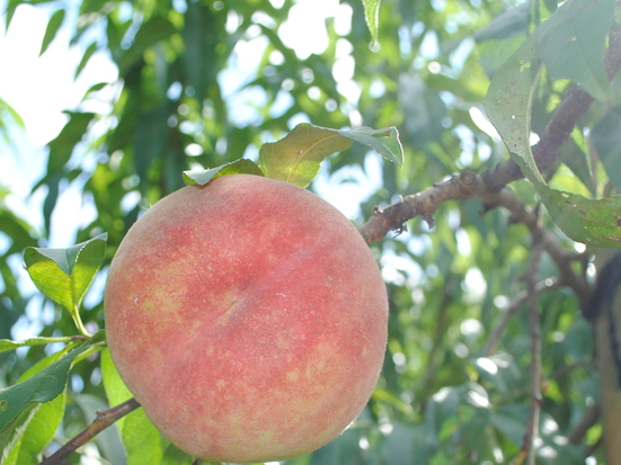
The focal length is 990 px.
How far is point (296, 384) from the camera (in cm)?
28.7
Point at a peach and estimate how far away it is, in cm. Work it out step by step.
Location: (247, 319)
Edge pixels: (165, 198), (329, 439)
Size in pixels = sqrt((329 - 165)^2 + (439 - 198)^2) = 292 px
Actual size ≈ 8.6 cm
Distance from the camera = focal length * actual size / size in pixels = 990 * 8.6 / 292 = 29.2 cm
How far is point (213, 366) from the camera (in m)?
0.285
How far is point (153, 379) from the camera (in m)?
0.292
